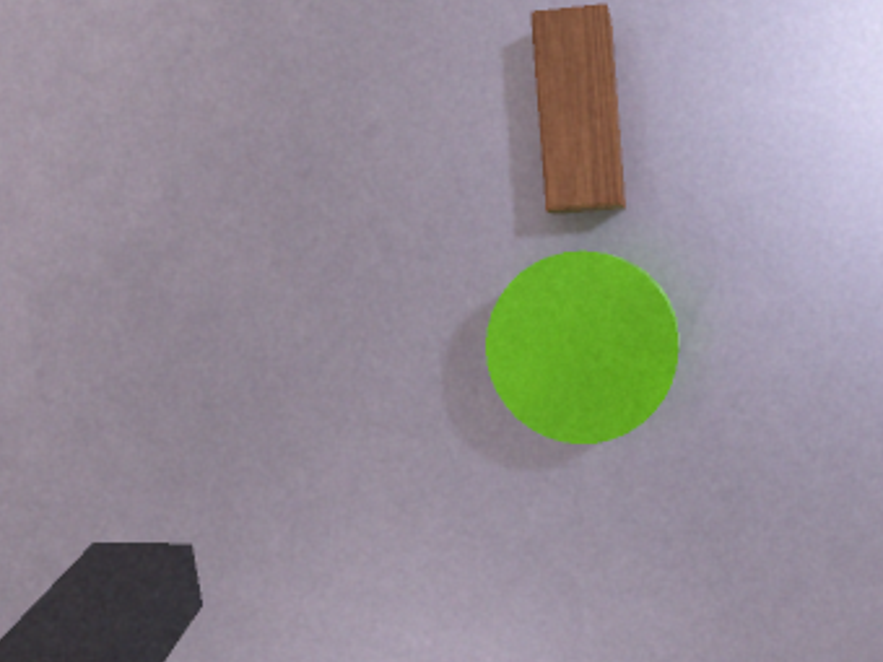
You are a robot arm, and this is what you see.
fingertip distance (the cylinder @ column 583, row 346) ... 15 centimetres
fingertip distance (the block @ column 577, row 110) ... 18 centimetres
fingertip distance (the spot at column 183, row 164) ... 24 centimetres
